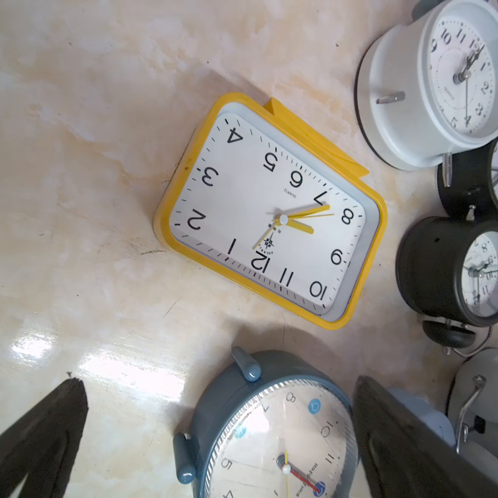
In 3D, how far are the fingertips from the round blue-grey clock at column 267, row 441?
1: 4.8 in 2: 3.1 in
1
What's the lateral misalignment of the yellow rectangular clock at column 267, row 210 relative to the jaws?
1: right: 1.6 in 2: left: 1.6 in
1
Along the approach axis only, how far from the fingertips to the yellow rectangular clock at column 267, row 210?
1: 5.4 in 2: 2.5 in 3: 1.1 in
1
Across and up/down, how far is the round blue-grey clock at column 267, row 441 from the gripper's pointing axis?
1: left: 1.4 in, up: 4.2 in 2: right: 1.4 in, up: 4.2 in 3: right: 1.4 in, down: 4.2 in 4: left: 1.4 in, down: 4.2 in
3
